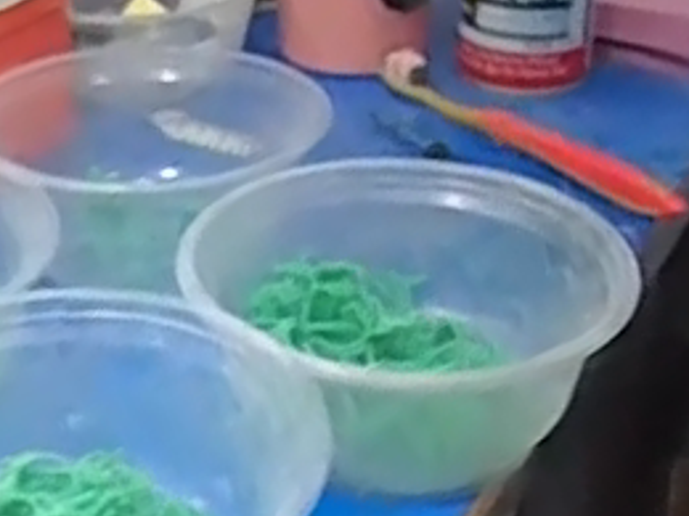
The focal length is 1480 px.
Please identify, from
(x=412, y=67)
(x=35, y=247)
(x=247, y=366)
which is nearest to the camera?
(x=247, y=366)

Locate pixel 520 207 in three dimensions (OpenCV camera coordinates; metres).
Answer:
(0.057, -0.016, 0.487)

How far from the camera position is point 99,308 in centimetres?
42.4

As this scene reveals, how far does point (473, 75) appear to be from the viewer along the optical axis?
723mm

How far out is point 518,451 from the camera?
0.449 metres

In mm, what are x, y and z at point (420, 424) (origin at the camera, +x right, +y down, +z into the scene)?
(22, 49, 434)

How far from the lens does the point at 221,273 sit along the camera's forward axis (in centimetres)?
46.5

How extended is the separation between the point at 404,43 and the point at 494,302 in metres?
0.238

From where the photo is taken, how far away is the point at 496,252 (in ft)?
1.686

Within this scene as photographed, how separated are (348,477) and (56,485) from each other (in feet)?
0.292

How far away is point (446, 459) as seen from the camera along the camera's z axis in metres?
0.441

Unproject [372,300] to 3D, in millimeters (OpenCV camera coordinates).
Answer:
(9, 14, 489)

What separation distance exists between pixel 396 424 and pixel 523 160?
0.258 metres

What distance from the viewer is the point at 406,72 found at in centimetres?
70.5

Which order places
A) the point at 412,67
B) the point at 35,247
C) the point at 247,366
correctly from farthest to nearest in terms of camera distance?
the point at 412,67 > the point at 35,247 > the point at 247,366

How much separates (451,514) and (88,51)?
336 mm

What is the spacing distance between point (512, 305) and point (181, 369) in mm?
131

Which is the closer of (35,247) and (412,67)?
(35,247)

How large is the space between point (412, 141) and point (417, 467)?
244 millimetres

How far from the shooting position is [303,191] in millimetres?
494

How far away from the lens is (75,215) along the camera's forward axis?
1.848ft
